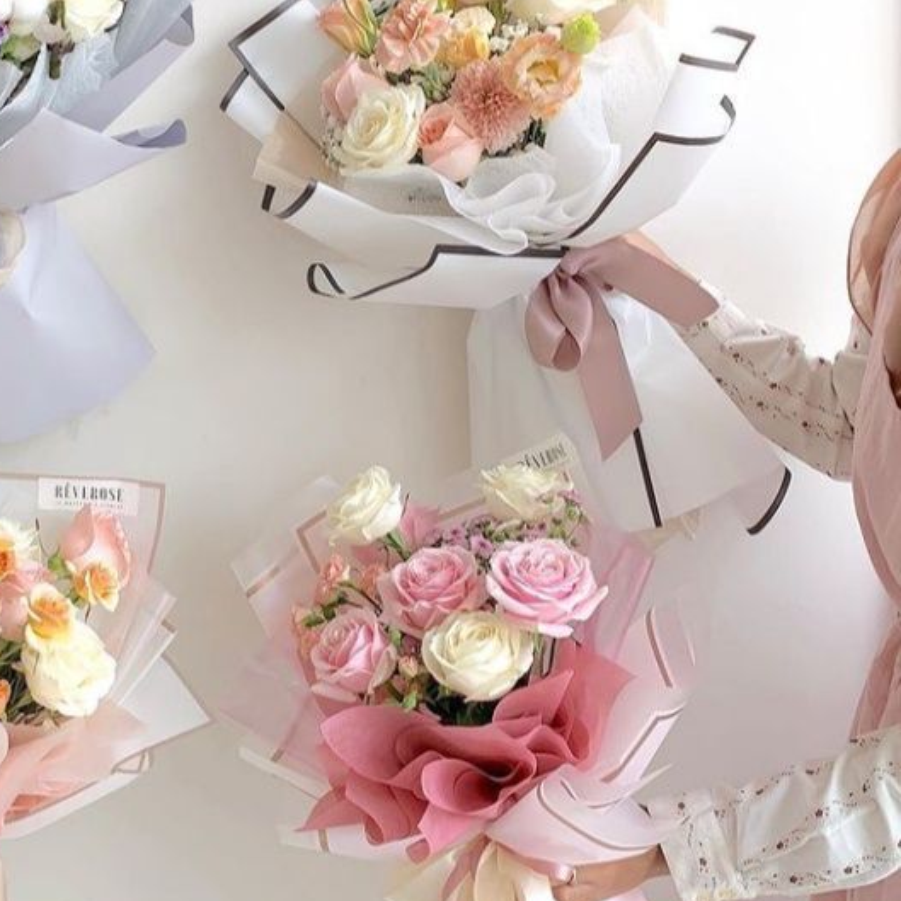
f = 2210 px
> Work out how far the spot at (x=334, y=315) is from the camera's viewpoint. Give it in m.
about 2.02 metres
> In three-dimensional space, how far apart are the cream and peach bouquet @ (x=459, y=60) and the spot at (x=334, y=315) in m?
about 0.28 metres
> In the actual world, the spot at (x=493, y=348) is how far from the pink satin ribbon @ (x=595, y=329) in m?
about 0.10 metres
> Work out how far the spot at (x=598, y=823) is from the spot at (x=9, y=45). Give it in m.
about 0.78 metres
